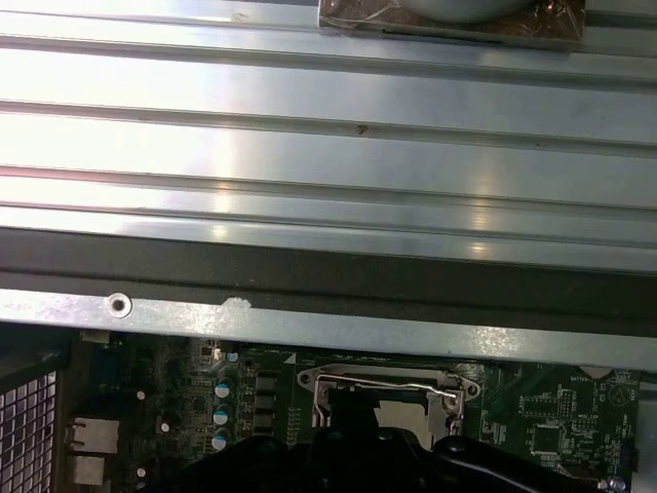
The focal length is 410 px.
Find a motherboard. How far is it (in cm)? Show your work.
Pixel: (188, 397)
Opposite edges: (82, 413), (636, 413)
Apparent span = 636 - 82 = 554 px
Real span: about 30.5 cm
Depth = focal length * real span / apparent span = 410 * 30.5 / 554 = 22.6 cm
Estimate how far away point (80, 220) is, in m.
0.25
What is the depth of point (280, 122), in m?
0.25
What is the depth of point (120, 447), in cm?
20.6
